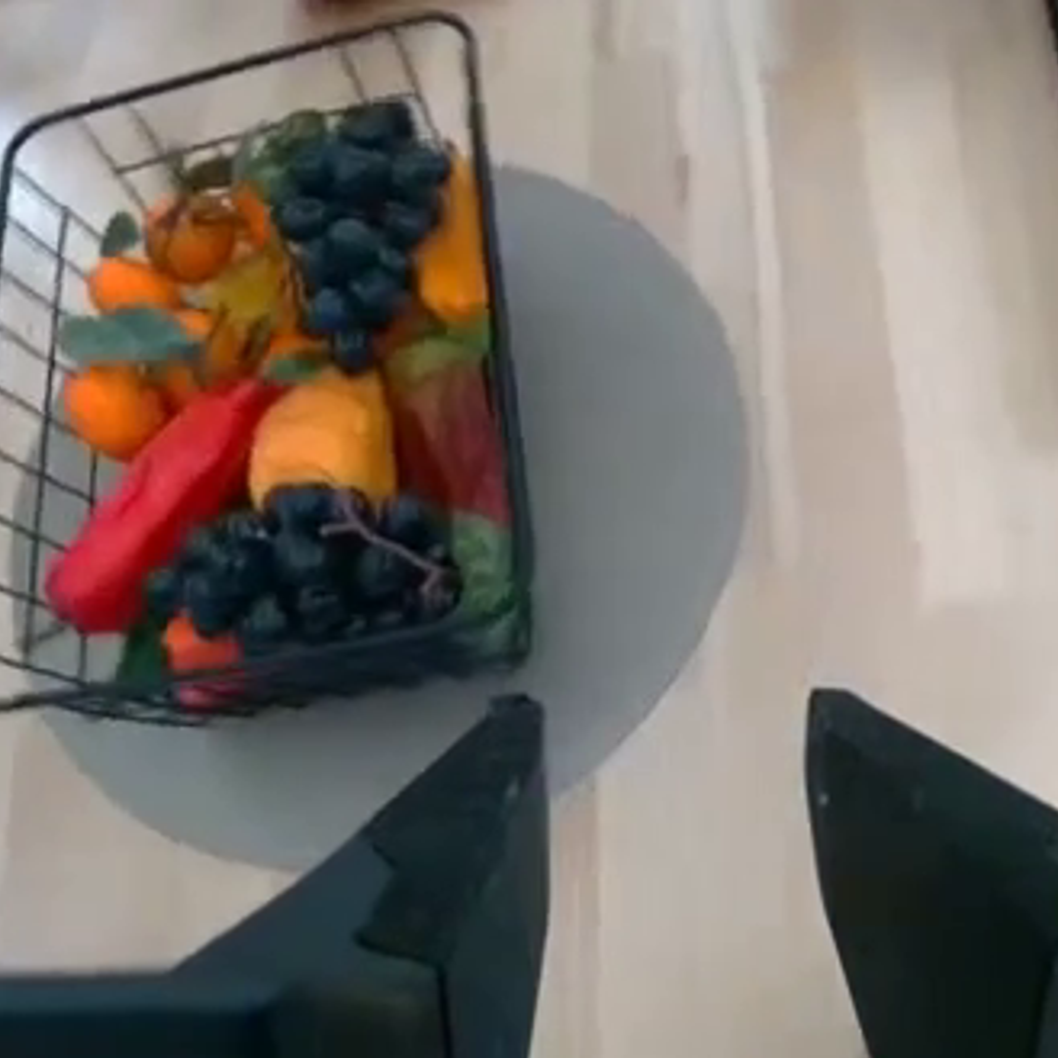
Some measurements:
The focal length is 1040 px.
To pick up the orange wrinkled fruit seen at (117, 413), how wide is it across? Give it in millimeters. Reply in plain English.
The orange wrinkled fruit seen at (117, 413) measures 40 mm across.
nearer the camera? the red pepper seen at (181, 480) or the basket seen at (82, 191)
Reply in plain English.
Checking the red pepper seen at (181, 480) against the basket seen at (82, 191), the one with less depth is the red pepper.
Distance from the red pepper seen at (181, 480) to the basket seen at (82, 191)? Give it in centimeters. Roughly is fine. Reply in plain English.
A string stretched from the basket seen at (82, 191) to the red pepper seen at (181, 480) would measure 31 cm.
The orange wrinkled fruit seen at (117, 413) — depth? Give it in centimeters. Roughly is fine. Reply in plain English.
Measured from the camera, the orange wrinkled fruit seen at (117, 413) is 44 cm away.
